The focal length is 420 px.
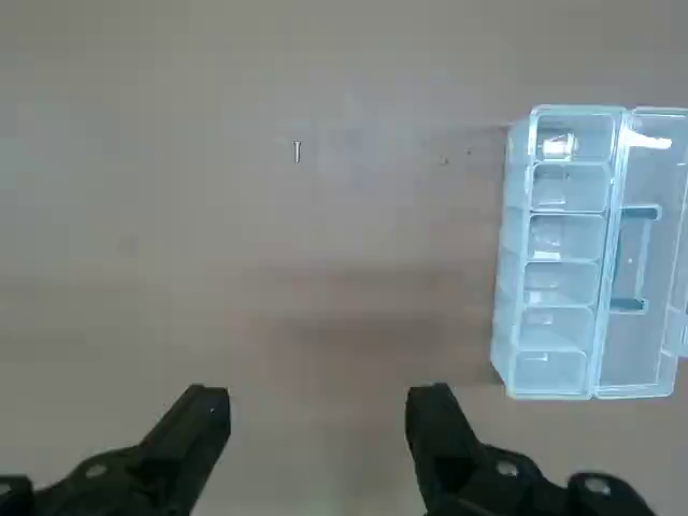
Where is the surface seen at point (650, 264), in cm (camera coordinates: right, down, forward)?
(39.1, 0.3, 53.1)

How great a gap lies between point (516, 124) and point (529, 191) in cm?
10.6

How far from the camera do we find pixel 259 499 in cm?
66.4

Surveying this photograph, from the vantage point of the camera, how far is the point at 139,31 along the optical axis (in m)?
0.545

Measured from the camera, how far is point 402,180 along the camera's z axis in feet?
1.883

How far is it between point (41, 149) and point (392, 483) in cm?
71.5

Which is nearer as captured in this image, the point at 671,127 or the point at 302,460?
the point at 671,127

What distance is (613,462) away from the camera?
2.115 ft

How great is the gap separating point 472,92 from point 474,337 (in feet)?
1.122

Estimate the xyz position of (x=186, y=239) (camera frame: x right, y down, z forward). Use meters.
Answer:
(-0.229, -0.033, 0.591)

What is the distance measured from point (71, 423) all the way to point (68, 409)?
0.078 ft

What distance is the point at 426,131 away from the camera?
1.846 feet

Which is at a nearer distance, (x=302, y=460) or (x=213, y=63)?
(x=213, y=63)

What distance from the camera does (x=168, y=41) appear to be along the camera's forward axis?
21.53 inches

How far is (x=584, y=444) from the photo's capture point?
640mm

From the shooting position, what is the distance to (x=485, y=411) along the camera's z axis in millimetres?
631

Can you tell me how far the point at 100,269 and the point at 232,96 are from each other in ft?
1.030

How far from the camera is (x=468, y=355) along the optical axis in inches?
24.24

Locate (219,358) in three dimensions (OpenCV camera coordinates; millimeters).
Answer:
(-191, 144, 622)

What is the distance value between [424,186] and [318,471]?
467 millimetres

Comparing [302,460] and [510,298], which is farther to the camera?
[302,460]
